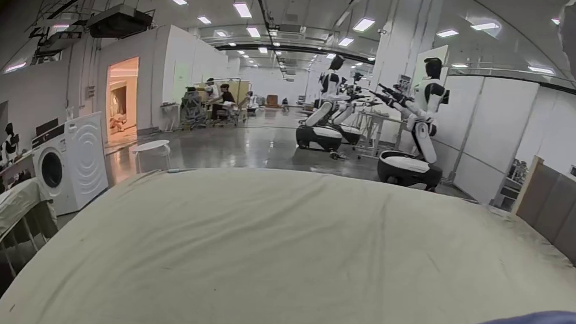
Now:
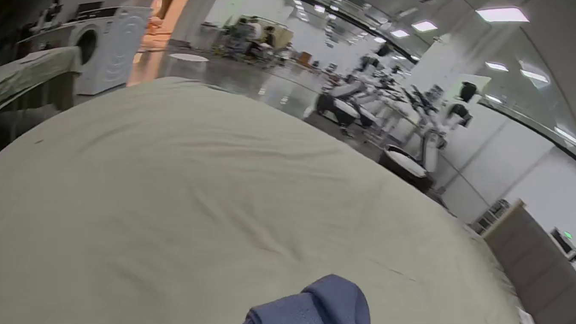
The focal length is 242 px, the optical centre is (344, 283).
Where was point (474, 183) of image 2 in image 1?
[481, 155]
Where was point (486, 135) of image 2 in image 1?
[470, 103]
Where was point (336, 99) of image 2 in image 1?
[314, 128]
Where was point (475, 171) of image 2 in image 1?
[476, 143]
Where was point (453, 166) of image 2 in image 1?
[453, 147]
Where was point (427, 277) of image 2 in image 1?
[478, 312]
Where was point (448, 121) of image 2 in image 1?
[429, 104]
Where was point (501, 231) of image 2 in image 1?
[530, 198]
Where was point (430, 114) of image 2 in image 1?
[408, 105]
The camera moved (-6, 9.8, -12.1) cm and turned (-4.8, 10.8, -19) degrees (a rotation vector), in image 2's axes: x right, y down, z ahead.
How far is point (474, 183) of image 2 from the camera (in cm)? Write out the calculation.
Match in image 1: (481, 155)
Lens distortion: too large to triangulate
Depth ≈ 294.3 cm
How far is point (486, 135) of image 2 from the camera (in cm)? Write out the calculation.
Match in image 1: (470, 103)
Lens distortion: too large to triangulate
Depth ≈ 287.0 cm
